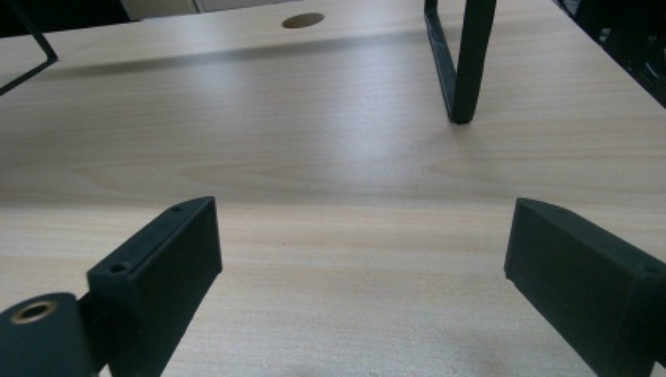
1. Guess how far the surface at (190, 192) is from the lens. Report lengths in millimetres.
257 millimetres
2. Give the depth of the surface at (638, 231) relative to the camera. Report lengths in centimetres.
17.9 centimetres
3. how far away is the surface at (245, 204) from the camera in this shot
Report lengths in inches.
9.4 inches
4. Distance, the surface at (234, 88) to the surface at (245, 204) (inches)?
7.2 inches
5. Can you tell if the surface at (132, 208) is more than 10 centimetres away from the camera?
yes
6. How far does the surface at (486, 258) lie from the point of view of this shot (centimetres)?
18.1 centimetres
